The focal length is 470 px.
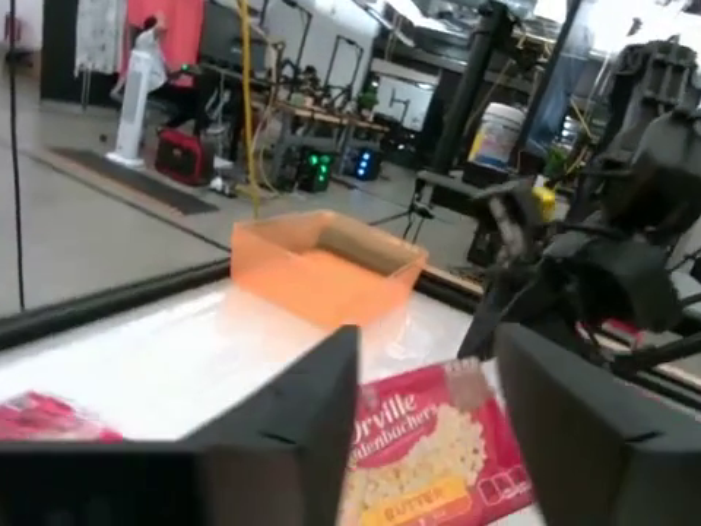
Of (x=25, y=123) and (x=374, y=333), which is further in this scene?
(x=25, y=123)

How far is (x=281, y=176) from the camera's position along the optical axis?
16.938 feet

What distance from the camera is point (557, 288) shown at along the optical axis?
1.111 ft

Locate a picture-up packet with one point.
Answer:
(409, 437)

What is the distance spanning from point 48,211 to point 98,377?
9.638ft

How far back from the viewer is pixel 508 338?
0.095m

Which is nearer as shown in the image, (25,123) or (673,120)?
(673,120)

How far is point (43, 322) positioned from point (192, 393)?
13.1 cm

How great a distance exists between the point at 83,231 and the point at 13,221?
31.7cm

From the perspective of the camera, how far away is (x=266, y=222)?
0.612 m

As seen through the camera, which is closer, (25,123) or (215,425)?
(215,425)

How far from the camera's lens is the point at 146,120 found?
433.3 centimetres

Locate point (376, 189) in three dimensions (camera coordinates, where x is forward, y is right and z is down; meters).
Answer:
(5.851, 0.325, -0.909)

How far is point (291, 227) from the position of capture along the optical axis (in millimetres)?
675

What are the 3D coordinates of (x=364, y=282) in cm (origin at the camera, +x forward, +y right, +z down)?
(70.8, 2.2, 3.0)

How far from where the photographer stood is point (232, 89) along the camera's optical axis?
452.7 cm

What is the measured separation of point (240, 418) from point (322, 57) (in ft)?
18.808

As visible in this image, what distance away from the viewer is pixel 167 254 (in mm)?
2742
